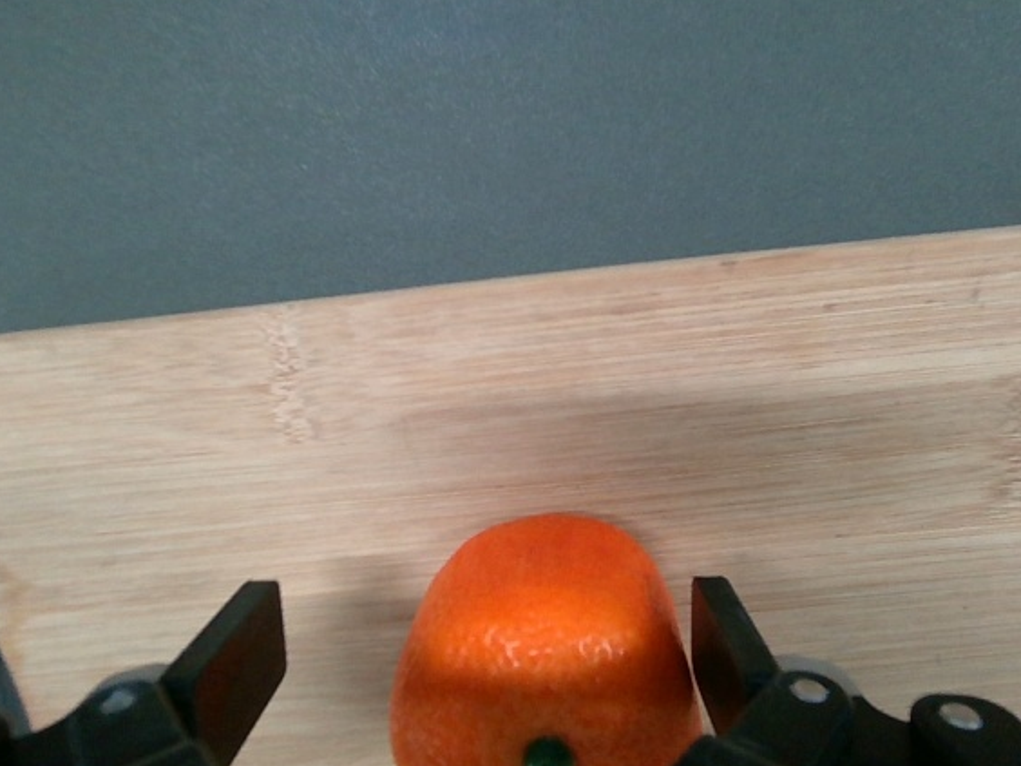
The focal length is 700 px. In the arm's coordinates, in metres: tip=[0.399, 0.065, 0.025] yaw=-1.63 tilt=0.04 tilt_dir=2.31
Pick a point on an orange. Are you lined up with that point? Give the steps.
Orange: at (542, 676)
Going straight down, the gripper lands at: (490, 624)
Offset right in the image ≈ 0.013 m
Offset up in the image ≈ 0.008 m (measured parallel to the ground, though from here the point appears below the landing spot)
Image right, in the arm's axes = (cos(yaw), sin(yaw)) = (cos(-1.63), sin(-1.63)) = (-0.059, -0.998)
Image up, in the arm's axes = (-sin(yaw), cos(yaw)) = (0.998, -0.059)
Move = offset right * image right + offset up * image up = 0.013 * (-0.059, -0.998) + 0.008 * (0.998, -0.059) = (0.007, -0.013) m
Target = tip + move = (0.399, 0.065) + (0.007, -0.013) = (0.406, 0.052) m
Length of the move = sqrt(0.007^2 + (-0.013)^2) = 0.015 m
Lined up (within 0.02 m)? 0.015 < 0.02, so yes
